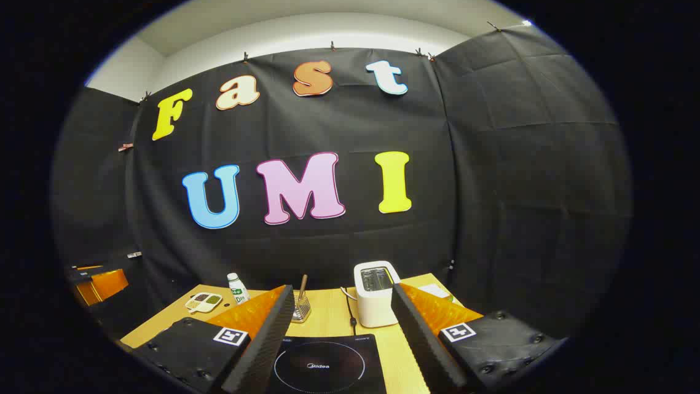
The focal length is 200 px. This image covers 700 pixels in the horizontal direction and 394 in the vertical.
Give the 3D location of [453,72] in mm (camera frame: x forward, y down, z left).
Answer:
(805, -828, -622)

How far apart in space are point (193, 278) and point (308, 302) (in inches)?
29.07

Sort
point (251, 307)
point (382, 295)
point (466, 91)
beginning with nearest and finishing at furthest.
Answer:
point (251, 307), point (382, 295), point (466, 91)

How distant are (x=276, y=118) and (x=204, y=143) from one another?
1.305 ft

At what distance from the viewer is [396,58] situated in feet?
2.92

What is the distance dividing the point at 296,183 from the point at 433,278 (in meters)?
0.76

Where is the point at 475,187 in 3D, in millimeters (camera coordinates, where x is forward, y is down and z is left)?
(846, -58, -637)

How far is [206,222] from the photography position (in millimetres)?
770

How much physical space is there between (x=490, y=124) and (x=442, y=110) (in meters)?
0.31

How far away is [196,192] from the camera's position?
2.442 ft

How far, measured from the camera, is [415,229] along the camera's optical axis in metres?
0.94

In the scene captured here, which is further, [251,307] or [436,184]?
[436,184]

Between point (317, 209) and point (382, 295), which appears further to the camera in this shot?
point (317, 209)

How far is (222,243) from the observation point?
801 mm

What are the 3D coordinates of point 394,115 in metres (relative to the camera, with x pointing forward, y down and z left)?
(0.895, -0.461, -0.230)

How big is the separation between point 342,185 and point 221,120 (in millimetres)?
730

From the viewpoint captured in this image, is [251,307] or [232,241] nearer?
[251,307]

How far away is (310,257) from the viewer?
87.7 cm

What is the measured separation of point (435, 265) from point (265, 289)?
930 millimetres

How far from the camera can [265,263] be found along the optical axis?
85.0 cm

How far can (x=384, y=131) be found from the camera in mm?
892

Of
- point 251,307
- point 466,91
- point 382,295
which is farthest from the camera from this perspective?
point 466,91

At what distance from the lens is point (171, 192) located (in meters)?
0.70
